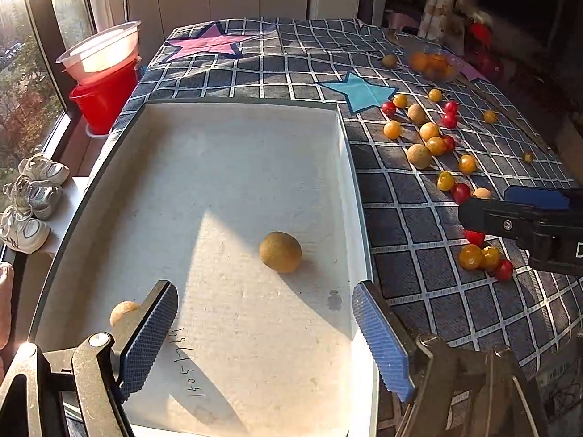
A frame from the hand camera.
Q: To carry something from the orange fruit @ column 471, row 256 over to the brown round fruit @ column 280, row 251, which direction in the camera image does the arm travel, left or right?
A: left
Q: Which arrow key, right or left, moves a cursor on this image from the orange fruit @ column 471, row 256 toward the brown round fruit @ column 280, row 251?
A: left
